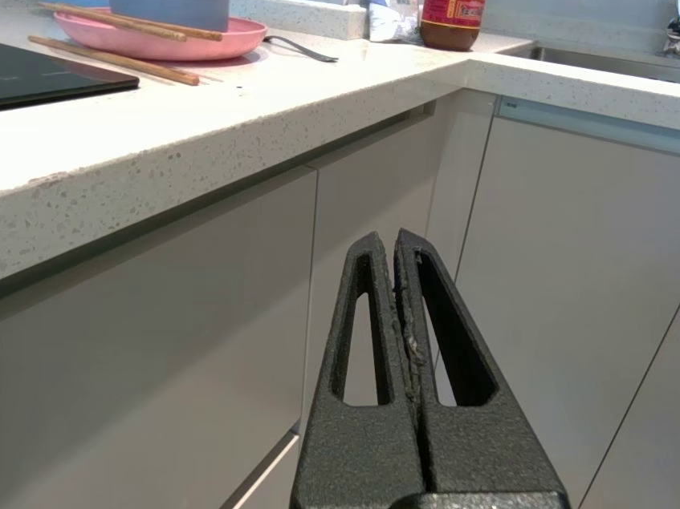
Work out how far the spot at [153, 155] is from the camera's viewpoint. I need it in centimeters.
About 28.1 cm.
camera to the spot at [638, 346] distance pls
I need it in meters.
Maybe 0.777 m.
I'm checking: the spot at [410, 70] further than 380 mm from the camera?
yes
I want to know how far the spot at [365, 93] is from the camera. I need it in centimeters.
Estimated at 46.2 cm.
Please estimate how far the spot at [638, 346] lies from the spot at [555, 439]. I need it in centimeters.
About 24.5 cm, straight-line.
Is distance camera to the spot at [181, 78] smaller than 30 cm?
no
